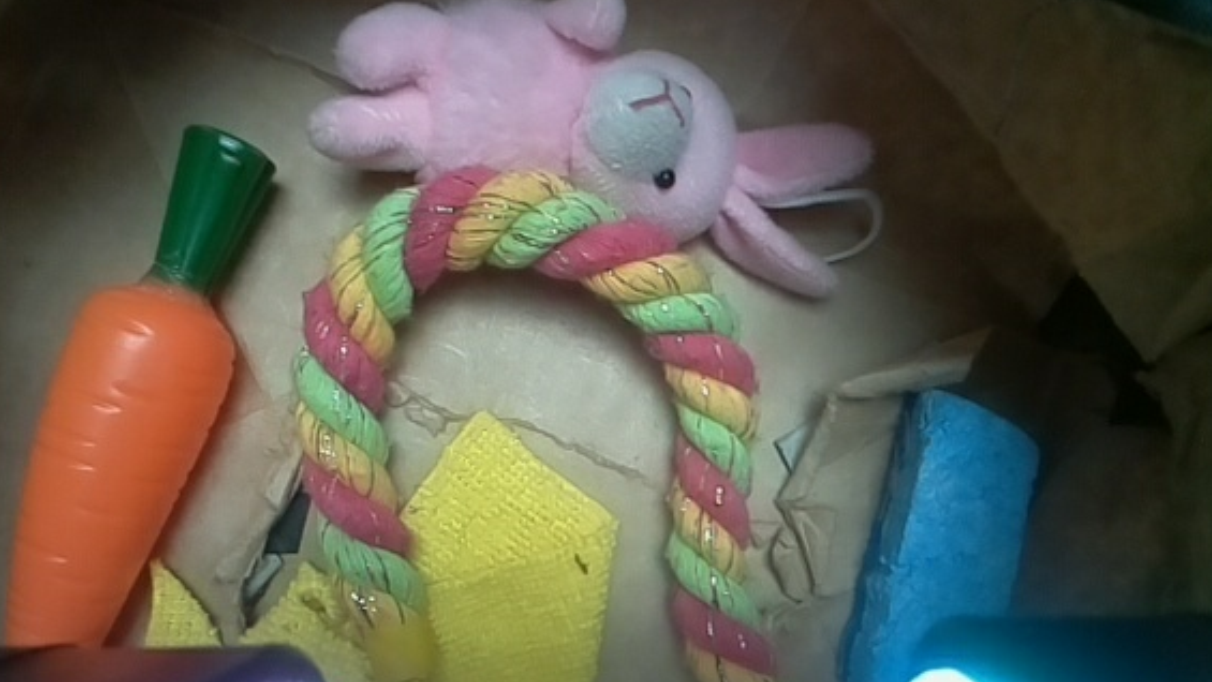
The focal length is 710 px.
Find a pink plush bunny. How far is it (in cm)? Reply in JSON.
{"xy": [503, 82], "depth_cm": 12.8}
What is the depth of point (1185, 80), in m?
0.073
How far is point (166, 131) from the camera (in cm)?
15.0
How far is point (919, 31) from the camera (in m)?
0.119
